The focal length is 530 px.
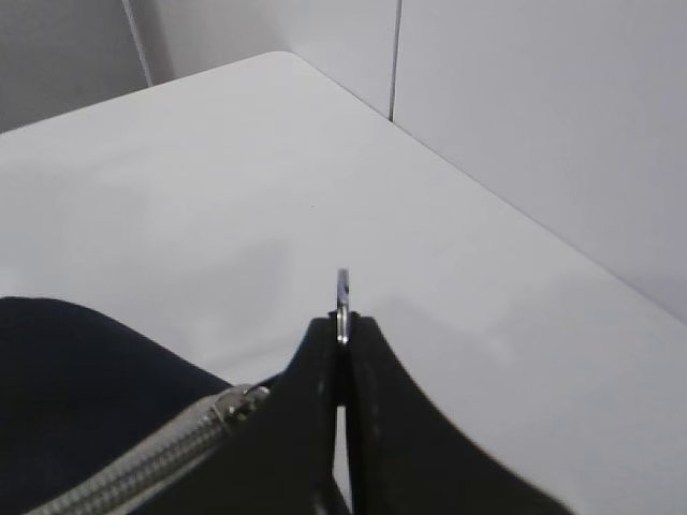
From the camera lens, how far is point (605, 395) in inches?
13.31

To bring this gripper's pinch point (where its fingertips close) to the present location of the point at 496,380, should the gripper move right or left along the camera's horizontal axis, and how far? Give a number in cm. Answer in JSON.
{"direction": "right", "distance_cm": 9.9}

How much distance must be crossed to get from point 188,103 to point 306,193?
201 millimetres

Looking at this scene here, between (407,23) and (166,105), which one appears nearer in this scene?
(407,23)

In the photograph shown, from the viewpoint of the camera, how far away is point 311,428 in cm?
7.4

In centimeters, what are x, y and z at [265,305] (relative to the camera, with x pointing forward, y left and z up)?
(38.8, 5.9, -5.0)

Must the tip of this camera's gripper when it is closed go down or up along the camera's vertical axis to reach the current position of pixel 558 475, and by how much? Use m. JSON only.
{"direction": "down", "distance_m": 0.111}

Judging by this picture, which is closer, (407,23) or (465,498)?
(465,498)

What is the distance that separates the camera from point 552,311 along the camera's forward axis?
0.383 meters

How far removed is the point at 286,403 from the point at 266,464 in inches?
0.62

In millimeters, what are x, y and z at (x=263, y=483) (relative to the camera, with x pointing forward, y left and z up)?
(61, 10, -28)

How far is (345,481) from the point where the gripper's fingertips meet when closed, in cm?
20.8

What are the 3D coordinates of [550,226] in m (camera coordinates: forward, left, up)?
(0.428, -0.165, 0.009)

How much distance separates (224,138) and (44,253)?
19.6 cm

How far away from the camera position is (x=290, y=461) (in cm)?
6.6

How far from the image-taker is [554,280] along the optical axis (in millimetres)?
403

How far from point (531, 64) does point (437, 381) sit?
0.229 metres

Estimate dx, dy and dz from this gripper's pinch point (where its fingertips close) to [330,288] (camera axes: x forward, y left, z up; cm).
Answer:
(27.8, 1.1, -1.3)

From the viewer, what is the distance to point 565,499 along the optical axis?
0.965ft

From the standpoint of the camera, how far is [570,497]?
0.968 ft

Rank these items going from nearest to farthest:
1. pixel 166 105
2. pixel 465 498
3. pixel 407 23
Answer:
pixel 465 498 < pixel 407 23 < pixel 166 105

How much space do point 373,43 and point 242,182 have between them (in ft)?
0.598

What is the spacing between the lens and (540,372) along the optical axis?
0.350 m

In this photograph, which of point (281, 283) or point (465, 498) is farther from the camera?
point (281, 283)

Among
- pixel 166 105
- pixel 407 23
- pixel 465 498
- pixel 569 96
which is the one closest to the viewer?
pixel 465 498

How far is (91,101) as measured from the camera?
1.051 metres
